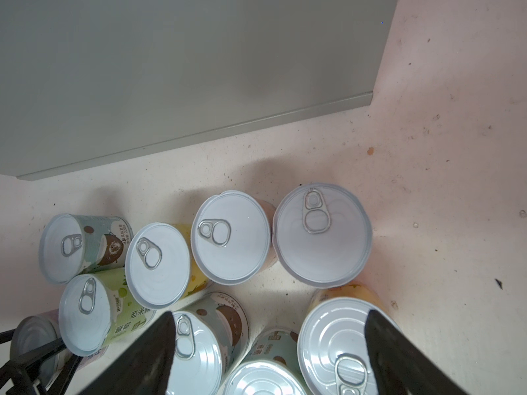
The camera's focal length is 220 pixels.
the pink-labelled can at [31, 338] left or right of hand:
left
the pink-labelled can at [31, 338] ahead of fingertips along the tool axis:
0.094 m
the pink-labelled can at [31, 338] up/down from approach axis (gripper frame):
down by 0.154 m
